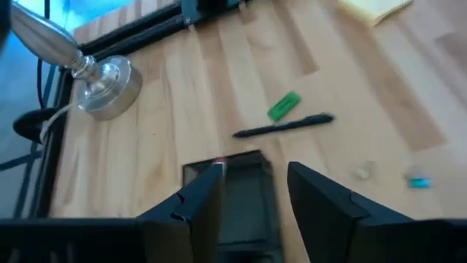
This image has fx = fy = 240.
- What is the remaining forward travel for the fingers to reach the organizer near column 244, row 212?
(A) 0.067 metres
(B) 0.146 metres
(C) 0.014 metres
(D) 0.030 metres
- B
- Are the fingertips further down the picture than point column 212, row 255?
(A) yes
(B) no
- B
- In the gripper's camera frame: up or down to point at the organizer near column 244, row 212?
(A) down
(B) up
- A
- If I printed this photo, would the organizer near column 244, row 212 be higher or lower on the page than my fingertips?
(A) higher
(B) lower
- B
